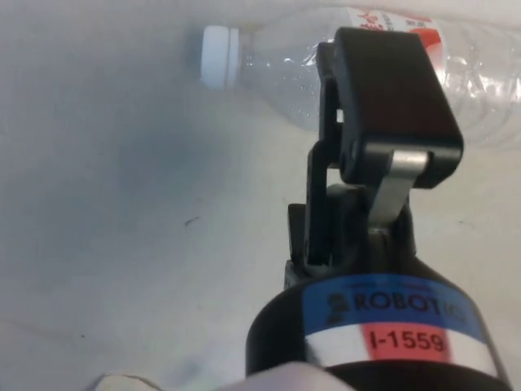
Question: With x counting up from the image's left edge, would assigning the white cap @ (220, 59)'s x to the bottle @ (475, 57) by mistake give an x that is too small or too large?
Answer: too small

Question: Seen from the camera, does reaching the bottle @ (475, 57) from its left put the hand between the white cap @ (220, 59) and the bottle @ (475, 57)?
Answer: yes

